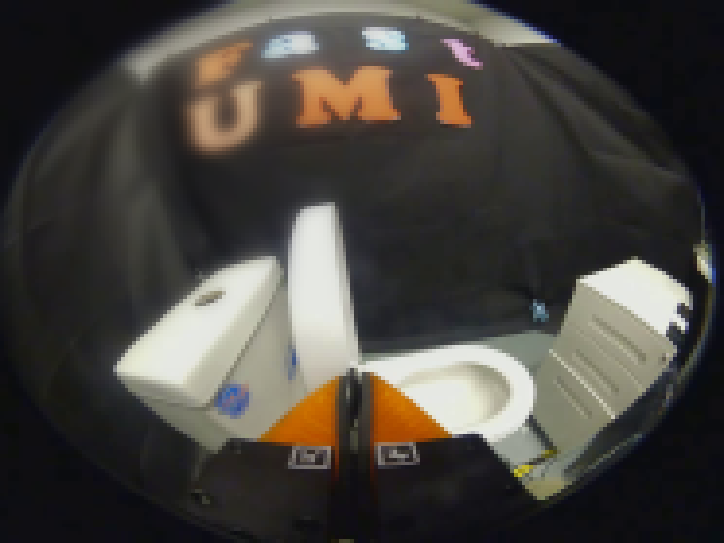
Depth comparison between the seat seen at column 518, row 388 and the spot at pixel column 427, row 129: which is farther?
The spot at pixel column 427, row 129 is further.
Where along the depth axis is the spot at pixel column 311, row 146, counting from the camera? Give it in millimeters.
808 millimetres from the camera.
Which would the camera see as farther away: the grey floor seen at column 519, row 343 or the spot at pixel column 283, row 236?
The grey floor seen at column 519, row 343 is more distant.
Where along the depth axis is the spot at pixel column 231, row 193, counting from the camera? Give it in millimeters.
It's 855 millimetres away.
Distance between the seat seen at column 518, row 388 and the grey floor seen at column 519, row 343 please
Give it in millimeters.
Best guess: 1017 millimetres.
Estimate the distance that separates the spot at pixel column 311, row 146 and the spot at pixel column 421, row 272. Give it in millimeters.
Just about 784 millimetres.
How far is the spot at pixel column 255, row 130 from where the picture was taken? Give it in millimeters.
Around 734 millimetres.
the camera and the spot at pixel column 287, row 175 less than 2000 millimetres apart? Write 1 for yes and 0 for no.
1
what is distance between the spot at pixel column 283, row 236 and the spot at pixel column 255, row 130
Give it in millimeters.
About 543 millimetres apart.
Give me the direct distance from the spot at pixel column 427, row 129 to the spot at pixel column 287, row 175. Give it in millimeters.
Approximately 615 millimetres.
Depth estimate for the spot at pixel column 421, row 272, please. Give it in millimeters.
1103 millimetres.
